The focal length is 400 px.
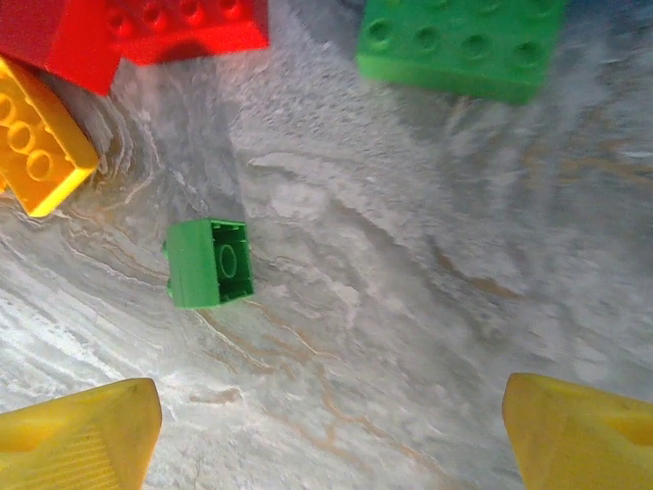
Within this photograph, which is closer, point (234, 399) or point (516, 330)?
point (516, 330)

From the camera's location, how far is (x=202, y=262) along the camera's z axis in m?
0.140

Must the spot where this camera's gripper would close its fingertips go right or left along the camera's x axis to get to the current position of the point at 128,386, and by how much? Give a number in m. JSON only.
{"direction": "left", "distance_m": 0.043}

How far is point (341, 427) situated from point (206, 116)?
0.469ft

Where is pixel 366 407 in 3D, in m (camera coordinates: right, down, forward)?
(0.016, 0.065, 0.159)

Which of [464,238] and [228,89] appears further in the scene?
[228,89]

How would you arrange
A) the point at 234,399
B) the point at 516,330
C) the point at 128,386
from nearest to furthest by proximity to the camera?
the point at 128,386
the point at 516,330
the point at 234,399

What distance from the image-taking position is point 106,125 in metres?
0.184

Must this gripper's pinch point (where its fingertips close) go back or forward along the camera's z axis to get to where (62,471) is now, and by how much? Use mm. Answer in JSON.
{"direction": "back", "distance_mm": 31}

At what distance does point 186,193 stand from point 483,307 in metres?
0.132

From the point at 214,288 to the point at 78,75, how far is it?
11.2 centimetres

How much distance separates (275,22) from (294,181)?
68mm

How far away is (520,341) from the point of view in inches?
5.79

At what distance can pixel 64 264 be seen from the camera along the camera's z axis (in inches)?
7.46

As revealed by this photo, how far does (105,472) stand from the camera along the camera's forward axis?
0.239 feet

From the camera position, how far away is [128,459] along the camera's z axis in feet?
0.265

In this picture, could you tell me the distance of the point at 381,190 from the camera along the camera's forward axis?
15.8 centimetres

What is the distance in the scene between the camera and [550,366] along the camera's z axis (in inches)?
5.71

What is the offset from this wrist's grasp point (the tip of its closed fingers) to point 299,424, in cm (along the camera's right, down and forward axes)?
(-1.3, 3.9, 7.2)

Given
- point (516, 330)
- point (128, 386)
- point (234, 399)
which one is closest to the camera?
point (128, 386)

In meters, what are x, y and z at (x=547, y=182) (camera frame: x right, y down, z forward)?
(0.080, -0.023, 0.145)

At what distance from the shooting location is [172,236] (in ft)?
0.484

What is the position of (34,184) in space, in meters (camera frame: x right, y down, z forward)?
(-0.124, -0.026, 0.167)

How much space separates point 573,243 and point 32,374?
9.77 inches

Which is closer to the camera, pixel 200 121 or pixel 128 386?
pixel 128 386

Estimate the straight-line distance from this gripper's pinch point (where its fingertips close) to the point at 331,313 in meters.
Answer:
0.069

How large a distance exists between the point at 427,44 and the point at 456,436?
143 mm
